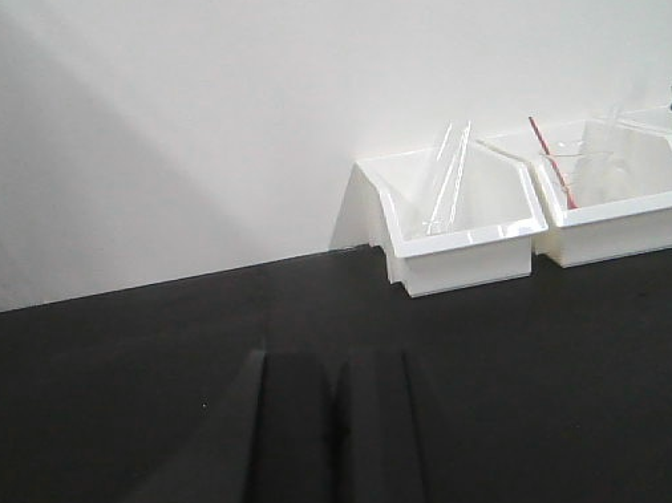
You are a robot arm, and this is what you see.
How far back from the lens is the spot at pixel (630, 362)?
Close to 50.6 cm.
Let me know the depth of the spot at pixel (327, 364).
Looks like 57.1 cm.
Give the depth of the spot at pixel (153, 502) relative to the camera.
Around 7.6 cm.
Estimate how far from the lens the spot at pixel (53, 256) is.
Approximately 84.3 cm.
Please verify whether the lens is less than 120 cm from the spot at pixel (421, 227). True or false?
True.
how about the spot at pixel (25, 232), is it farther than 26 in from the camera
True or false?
True.
